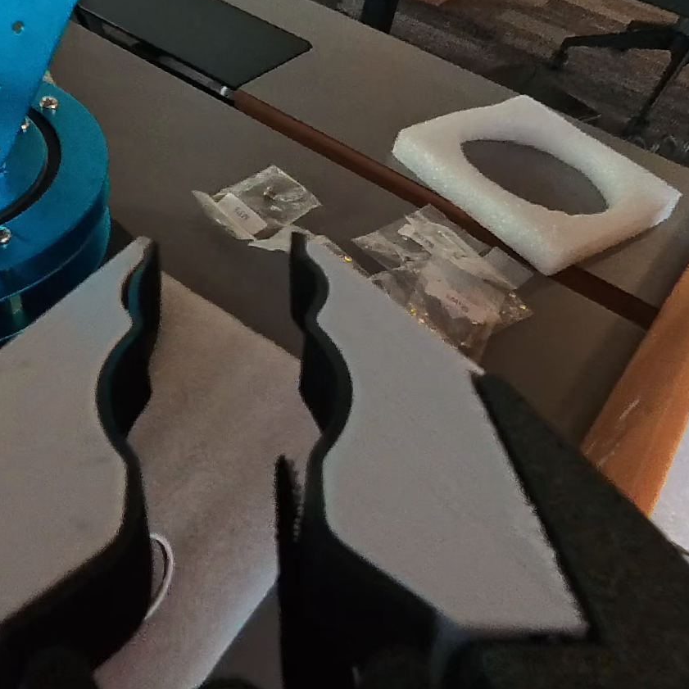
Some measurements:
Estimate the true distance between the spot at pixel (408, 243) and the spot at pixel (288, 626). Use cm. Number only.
20.2
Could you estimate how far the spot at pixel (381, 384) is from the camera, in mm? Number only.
95
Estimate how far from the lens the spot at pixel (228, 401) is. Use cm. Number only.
25.2
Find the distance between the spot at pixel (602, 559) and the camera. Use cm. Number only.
7.6
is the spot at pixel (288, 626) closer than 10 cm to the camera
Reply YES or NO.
NO
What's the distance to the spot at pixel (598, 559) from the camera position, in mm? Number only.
76
